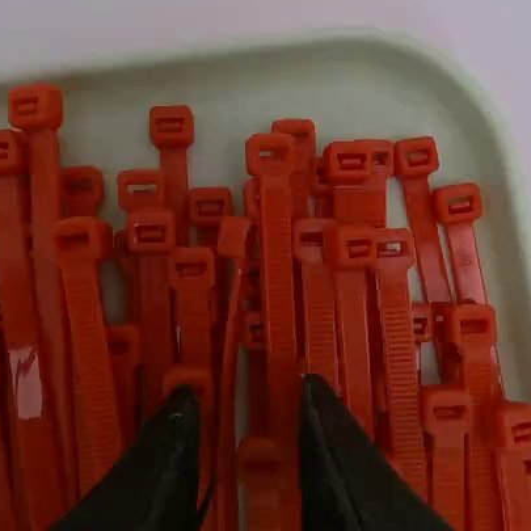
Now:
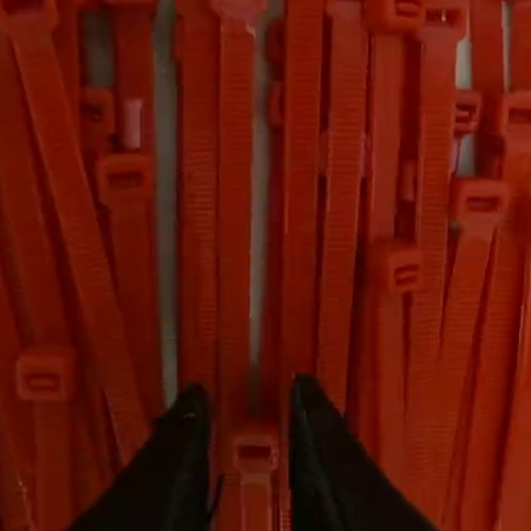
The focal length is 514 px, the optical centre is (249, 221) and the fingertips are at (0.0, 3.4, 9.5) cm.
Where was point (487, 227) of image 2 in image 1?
[457, 434]
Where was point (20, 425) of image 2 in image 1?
out of view
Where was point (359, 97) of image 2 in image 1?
[330, 326]
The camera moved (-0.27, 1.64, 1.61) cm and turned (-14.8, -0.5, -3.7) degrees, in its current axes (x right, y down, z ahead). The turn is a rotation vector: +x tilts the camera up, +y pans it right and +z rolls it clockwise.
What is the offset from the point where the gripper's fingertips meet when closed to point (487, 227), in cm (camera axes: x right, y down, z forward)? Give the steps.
Match in image 1: (457, 434)
Lens distortion: small
Corrected for the turn = (457, 434) rotated by (14.8, 0.5, 3.7) degrees = (438, 303)
Disparity in y = 303 - 227 = 76 px
Pixels from centre = 303 - 221 = 82 px
Depth = (focal length × move down - pixels from centre × move ahead) / disparity = (514 × 1.64 - 82 × 1.61) / 76 = (842.96 - 132.02) / 76 = 710.94 / 76 = 9.4 cm
Right of the camera = (x - centre x) × depth / focal length = (487 - 249) × 9.4 / 514 = 4.4 cm
Down from the camera = (y - centre y) × depth / focal length = (227 - 221) × 9.4 / 514 = 0.1 cm
From the fingertips = (right, down, depth) - fingertips = (4.4, 0.1, 9.4) - (0.0, 3.4, 9.5) = (4.4, -3.3, -0.1) cm
Between the fingers? no
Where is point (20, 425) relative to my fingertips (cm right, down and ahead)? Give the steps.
Match in image 1: out of view, so can't triangulate
Depth ≈ 9.1 cm
Right of the camera = (x - centre x) × depth / focal length = (20 - 249) × 9.1 / 514 = -4.1 cm
Down from the camera = (y - centre y) × depth / focal length = (425 - 221) × 9.1 / 514 = 3.6 cm
From the fingertips = (right, down, depth) - fingertips = (-4.1, 3.6, 9.1) - (0.0, 3.4, 9.5) = (-4.1, 0.2, -0.4) cm
Between the fingers? maybe
